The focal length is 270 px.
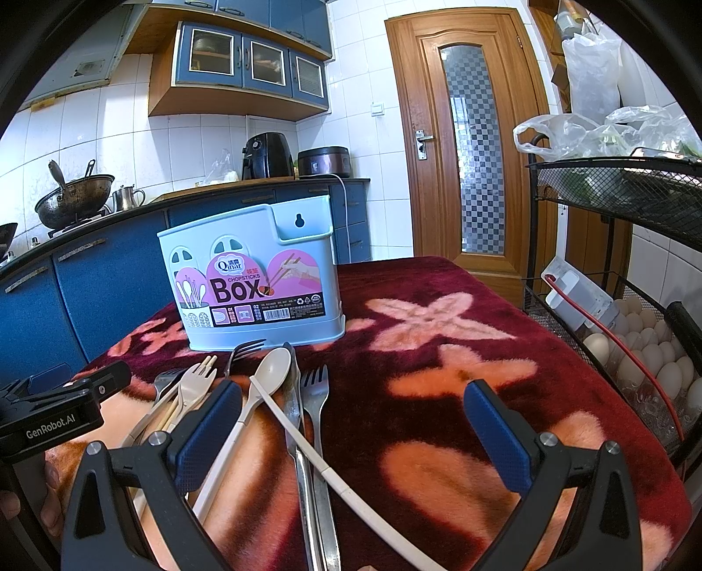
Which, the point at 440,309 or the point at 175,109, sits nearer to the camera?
the point at 440,309

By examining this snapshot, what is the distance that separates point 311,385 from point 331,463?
0.069 meters

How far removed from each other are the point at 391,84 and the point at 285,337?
65.77 inches

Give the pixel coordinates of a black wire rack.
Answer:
[614,316]

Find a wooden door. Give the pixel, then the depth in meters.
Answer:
(465, 132), 1.143 meters

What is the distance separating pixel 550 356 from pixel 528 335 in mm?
45

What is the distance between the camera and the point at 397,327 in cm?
27.4

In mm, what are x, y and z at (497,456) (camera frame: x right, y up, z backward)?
(50, -52, -72)

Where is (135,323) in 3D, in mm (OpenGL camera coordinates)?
(-605, -50, -575)

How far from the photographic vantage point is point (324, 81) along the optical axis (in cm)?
133.8

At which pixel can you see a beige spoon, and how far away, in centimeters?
(274, 365), 20.0 centimeters

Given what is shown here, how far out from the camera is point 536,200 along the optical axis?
1.165 feet

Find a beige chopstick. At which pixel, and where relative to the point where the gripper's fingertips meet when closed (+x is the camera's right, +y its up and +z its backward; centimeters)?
(309, 452), offset (-2.2, -3.8, 0.9)

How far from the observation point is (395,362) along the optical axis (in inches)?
8.22

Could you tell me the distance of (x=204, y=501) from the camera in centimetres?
9.4

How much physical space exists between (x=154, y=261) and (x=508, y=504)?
0.851 meters

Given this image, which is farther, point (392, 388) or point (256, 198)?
point (256, 198)

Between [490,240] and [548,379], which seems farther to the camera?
[490,240]

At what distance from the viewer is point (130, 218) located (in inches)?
20.27

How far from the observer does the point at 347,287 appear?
1.336ft

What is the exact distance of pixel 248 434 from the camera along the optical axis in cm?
14.7

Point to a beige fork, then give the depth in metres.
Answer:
(193, 387), 0.182 metres
